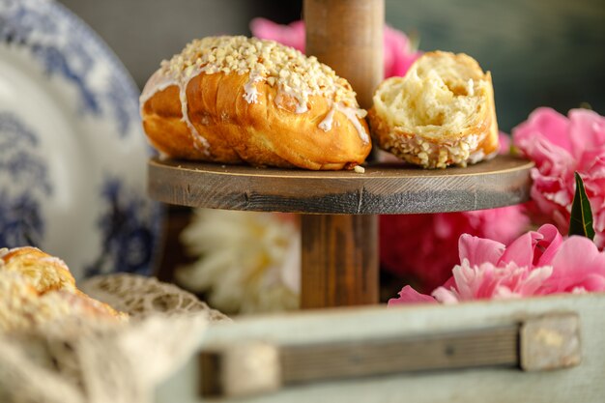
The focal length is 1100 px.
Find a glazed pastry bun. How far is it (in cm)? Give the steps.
Position in the image: (254, 107)
Edges: (142, 92), (366, 125)
Size in the image = sqrt((366 - 142)^2 + (125 - 92)^2) = 226 px
Physical size ≈ 11.5 cm
Depth = focal length * physical size / size in the image = 1100 * 11.5 / 226 = 56.0 cm
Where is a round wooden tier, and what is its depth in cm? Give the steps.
Position in the image: (340, 187)
Edges: (149, 187), (529, 187)
Size in the image = 529 - 149 = 380 px
Physical size ≈ 18.5 cm
Depth = focal length * physical size / size in the image = 1100 * 18.5 / 380 = 53.6 cm
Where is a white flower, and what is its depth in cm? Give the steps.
Position in the image: (244, 260)
Edges: (183, 243), (299, 275)
Size in the image = sqrt((299 - 183)^2 + (275 - 243)^2) = 120 px
Physical size ≈ 8.7 cm
Depth = focal length * physical size / size in the image = 1100 * 8.7 / 120 = 79.8 cm
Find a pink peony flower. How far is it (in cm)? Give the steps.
Position in the image: (297, 40)
Edges: (250, 26), (418, 55)
Size in the image = sqrt((418 - 250)^2 + (55 - 26)^2) = 170 px
Physical size ≈ 11.4 cm
Depth = focal length * physical size / size in the image = 1100 * 11.4 / 170 = 73.8 cm
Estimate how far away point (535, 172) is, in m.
0.59
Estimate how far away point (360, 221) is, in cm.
63.2
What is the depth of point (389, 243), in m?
0.72
